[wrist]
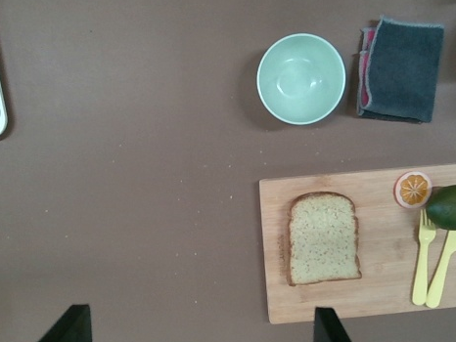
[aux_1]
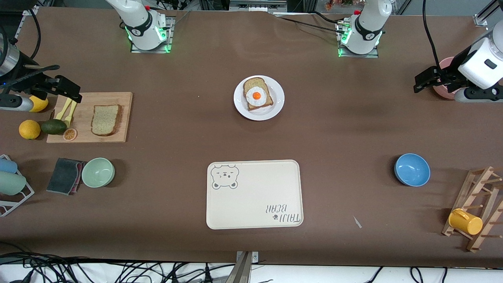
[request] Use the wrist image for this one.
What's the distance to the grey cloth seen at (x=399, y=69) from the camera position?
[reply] The camera is separated from the grey cloth seen at (x=399, y=69) by 545 mm.
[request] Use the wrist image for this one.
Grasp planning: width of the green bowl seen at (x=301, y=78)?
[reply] Measured across, the green bowl seen at (x=301, y=78) comes to 120 mm.
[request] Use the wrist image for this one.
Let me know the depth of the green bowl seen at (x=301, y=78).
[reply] The green bowl seen at (x=301, y=78) appears at a camera distance of 549 mm.
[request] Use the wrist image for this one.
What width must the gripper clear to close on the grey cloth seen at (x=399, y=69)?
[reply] A grasp on the grey cloth seen at (x=399, y=69) requires a jaw opening of about 117 mm.
